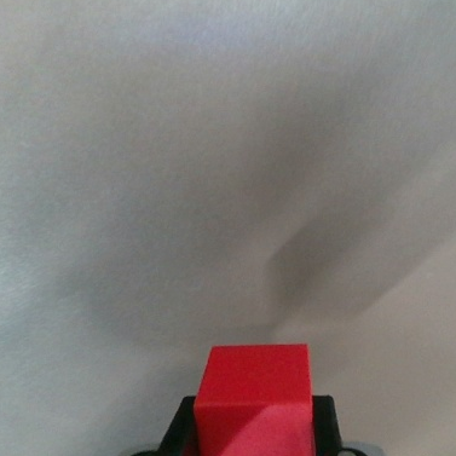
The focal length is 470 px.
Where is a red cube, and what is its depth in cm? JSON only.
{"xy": [254, 398], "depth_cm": 14.1}
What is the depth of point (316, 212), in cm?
18.9
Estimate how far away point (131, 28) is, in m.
0.155
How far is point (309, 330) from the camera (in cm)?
21.3
